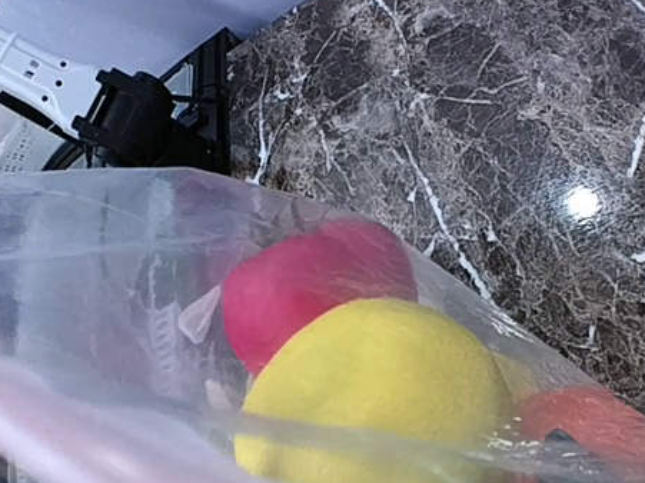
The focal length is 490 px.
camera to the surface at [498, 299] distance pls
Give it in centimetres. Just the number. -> 29.8
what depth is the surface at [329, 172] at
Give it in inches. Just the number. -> 16.3
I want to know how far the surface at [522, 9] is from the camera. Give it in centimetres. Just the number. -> 35.1
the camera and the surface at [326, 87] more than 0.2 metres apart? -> Yes.
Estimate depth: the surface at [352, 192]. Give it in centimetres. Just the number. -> 39.2
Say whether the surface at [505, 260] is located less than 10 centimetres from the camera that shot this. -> No.
